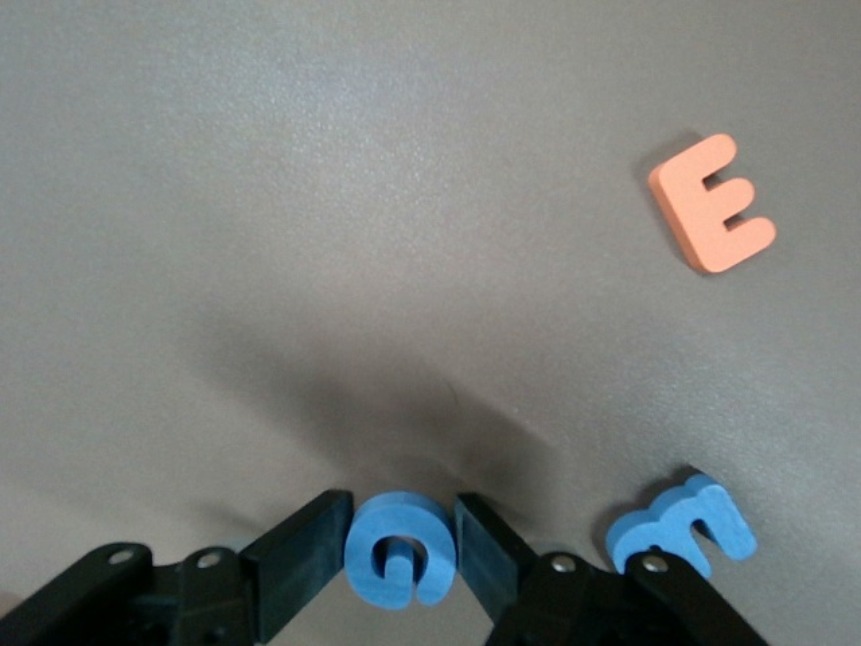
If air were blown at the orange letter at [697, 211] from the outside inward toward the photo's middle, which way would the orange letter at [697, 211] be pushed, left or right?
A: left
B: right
A
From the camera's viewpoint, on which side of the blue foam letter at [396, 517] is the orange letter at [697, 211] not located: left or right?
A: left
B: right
A
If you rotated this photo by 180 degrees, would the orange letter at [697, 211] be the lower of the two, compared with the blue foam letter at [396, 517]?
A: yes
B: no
A
